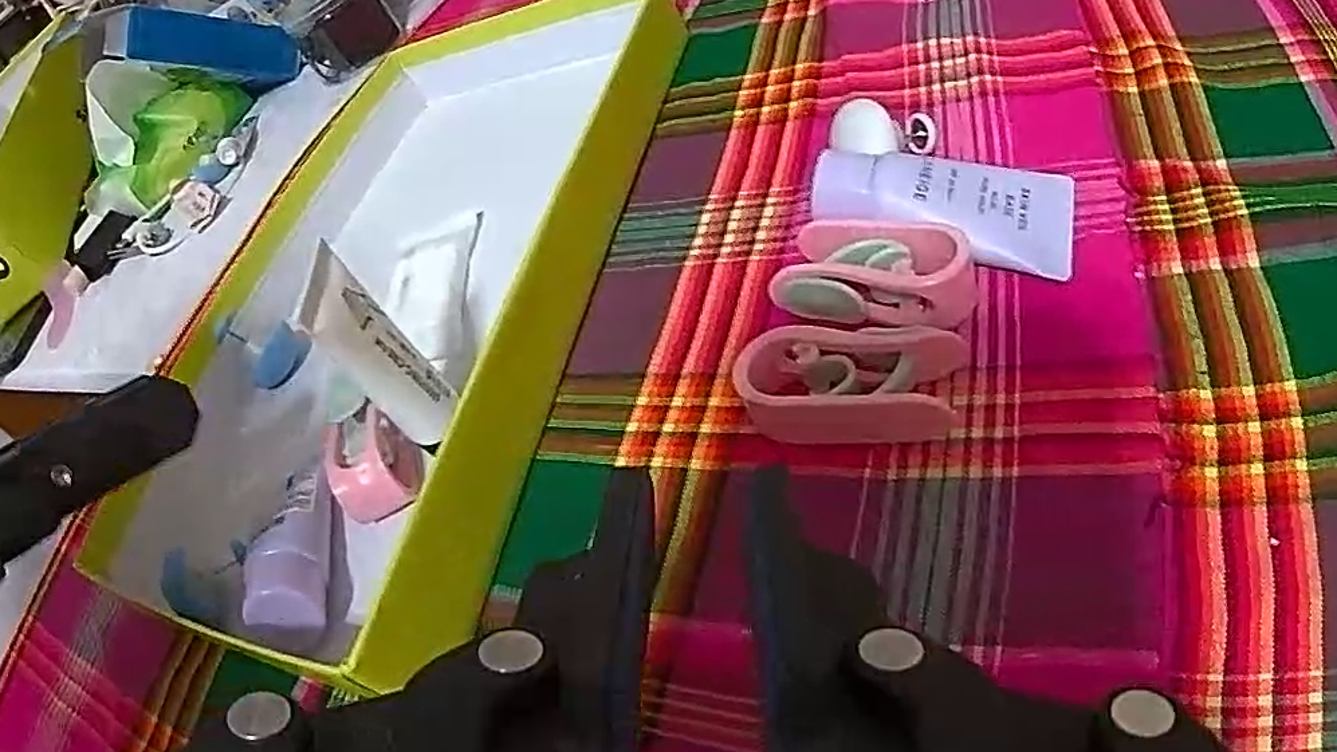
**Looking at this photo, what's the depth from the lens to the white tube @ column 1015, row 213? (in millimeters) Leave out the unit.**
199

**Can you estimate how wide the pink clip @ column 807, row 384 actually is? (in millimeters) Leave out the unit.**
24

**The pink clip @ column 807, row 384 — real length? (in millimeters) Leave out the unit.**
42

